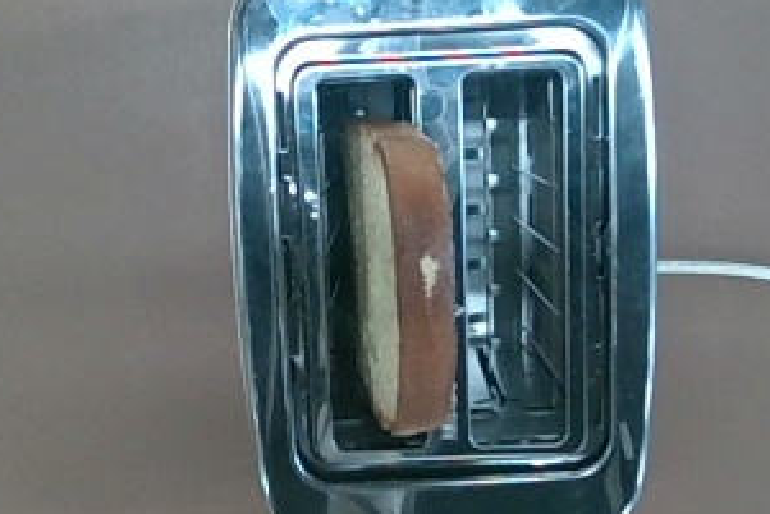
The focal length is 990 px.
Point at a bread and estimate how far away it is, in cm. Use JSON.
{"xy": [395, 172], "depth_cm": 31.3}
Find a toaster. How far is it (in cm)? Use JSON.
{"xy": [487, 26], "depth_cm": 34.6}
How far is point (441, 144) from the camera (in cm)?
35.5
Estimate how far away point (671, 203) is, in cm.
53.4
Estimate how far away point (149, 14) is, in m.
0.527
